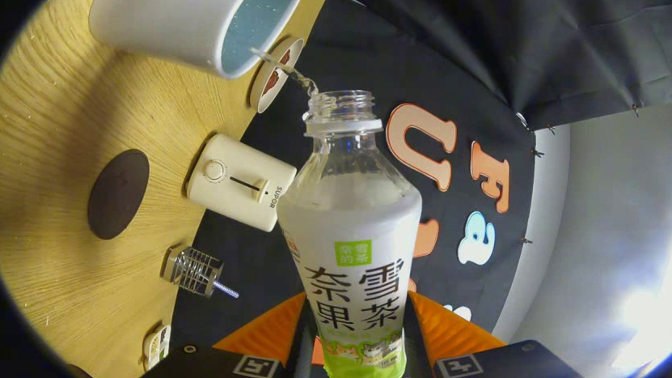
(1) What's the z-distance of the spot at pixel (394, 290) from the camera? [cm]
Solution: 10.0cm
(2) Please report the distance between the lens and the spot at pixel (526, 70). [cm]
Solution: 87.1cm
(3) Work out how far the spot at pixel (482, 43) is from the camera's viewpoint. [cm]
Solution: 82.1cm
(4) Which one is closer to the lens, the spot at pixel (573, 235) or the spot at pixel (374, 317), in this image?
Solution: The spot at pixel (374, 317)
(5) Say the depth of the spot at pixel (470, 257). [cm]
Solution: 91.1cm
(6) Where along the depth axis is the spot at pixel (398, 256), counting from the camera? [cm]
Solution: 9.3cm
